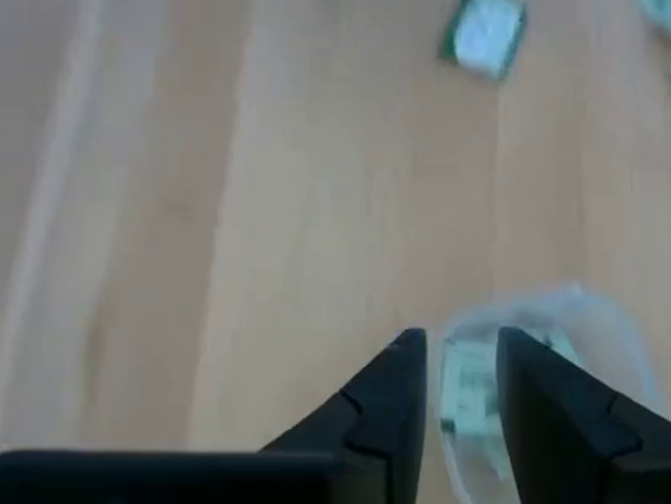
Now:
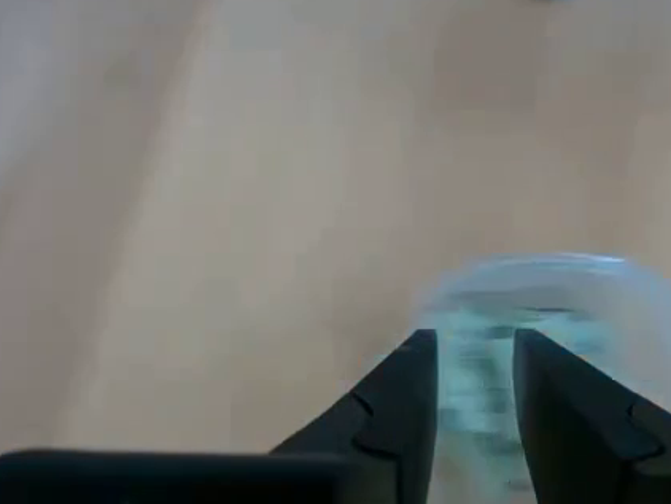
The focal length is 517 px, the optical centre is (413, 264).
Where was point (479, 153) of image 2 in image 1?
[462, 217]
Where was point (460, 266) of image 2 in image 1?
[461, 309]
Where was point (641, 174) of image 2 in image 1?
[594, 210]
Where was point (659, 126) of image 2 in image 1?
[602, 169]
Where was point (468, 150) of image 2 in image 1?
[452, 216]
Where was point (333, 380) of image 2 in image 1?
hidden
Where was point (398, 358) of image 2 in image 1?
on the gripper
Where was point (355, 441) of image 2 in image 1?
on the gripper
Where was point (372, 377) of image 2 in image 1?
on the gripper
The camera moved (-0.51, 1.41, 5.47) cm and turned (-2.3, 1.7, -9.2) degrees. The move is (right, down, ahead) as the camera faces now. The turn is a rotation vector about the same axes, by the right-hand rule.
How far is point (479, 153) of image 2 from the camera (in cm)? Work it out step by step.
Match in image 1: (462, 217)
Lens distortion: small
Corrected for the turn = (462, 217) rotated by (2.3, -1.7, 9.2) degrees = (455, 203)
Parallax in y = 203 - 153 = 50 px
Pixels from centre = 203 - 264 = -61 px
Depth = (focal length × move down - pixels from centre × move ahead) / parallax = (517 × 1.41 - (-61) × 5.47) / 50 = (728.97 - (-333.67)) / 50 = 1062.64 / 50 = 21.3 cm
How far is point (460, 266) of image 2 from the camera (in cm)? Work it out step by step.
Match in image 1: (461, 309)
Lens distortion: small
Corrected for the turn = (461, 309) rotated by (2.3, -1.7, 9.2) degrees = (439, 294)
Parallax in y = 294 - 266 = 28 px
Pixels from centre = 294 - 264 = 30 px
Depth = (focal length × move down - pixels from centre × move ahead) / parallax = (517 × 1.41 - 30 × 5.47) / 28 = (728.97 - 164.1) / 28 = 564.87 / 28 = 20.2 cm
